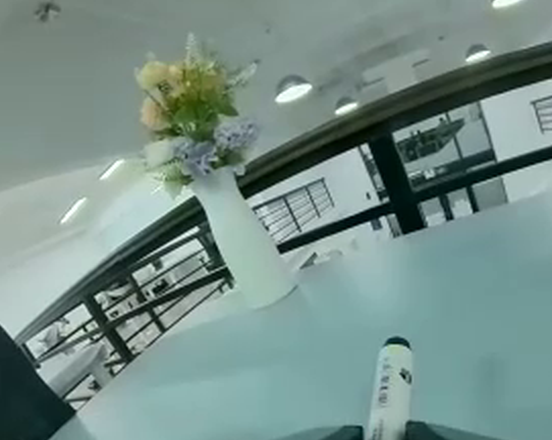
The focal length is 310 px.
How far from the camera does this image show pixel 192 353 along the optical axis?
0.495 m

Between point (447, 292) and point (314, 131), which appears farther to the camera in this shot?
point (314, 131)

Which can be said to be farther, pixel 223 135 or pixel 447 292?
pixel 223 135

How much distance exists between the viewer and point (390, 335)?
251 millimetres

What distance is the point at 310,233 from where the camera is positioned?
84.3 centimetres

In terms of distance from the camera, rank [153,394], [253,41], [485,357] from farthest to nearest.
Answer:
[253,41], [153,394], [485,357]

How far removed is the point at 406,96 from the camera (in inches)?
24.62

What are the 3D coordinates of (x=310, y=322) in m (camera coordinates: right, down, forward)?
(0.039, 0.127, 0.372)

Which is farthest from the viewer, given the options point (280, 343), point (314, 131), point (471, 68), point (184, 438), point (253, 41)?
point (253, 41)

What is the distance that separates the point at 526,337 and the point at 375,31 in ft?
18.260

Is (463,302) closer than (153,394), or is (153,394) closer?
(463,302)

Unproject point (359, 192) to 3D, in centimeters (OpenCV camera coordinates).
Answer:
(181.3, -64.8, 674.9)

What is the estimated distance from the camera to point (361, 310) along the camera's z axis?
331 mm

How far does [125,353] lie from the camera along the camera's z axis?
1409mm

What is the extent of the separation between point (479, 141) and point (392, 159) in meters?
5.751

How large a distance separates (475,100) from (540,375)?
2.115ft

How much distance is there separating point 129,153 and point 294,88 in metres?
2.120

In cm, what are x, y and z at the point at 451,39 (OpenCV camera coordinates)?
(267.2, -321.6, 439.4)

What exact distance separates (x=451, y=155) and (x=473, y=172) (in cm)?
558.4

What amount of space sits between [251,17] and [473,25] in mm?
3444

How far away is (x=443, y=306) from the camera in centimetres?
24.7

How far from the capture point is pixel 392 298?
1.045ft

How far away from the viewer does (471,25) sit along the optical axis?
4055 mm
